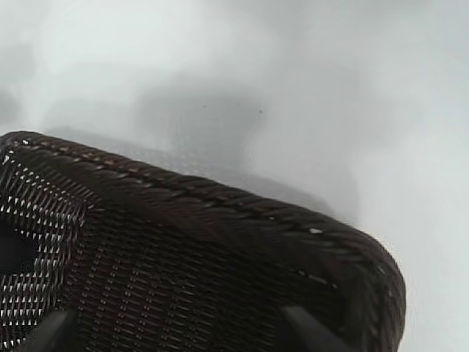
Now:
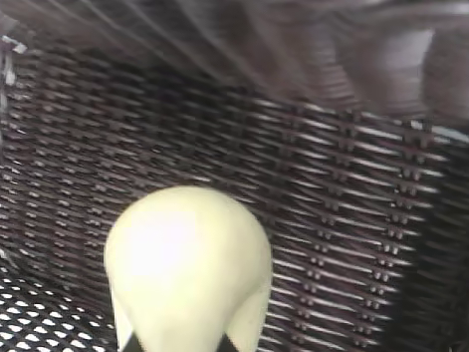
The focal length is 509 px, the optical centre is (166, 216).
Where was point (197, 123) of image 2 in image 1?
[188, 259]
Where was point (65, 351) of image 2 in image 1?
out of view
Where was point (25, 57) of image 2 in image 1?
[93, 212]
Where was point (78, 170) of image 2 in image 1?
[115, 281]
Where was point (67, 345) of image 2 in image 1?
out of view
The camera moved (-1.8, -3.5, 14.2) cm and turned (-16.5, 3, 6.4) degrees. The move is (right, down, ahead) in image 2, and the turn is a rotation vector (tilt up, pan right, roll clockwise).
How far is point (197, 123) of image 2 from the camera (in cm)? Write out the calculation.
Same point in image 1: (188, 259)
Lens distortion: small
With the camera's turn undone = (188, 259) rotated by (16.5, -3, -6.4) degrees = (158, 110)
Disparity in x = 158 - 197 = -39 px
Pixels from centre = 158 - 166 = -8 px
Depth = (focal length * move right - pixels from centre * move ahead) / disparity = (509 * (-1.8) - (-8) * 14.2) / (-39) = (-916.2 - (-113.6)) / (-39) = -802.6 / (-39) = 20.6 cm
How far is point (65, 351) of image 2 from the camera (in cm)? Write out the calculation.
Same point in image 1: out of view, so can't triangulate
Depth by eye: about 23.4 cm
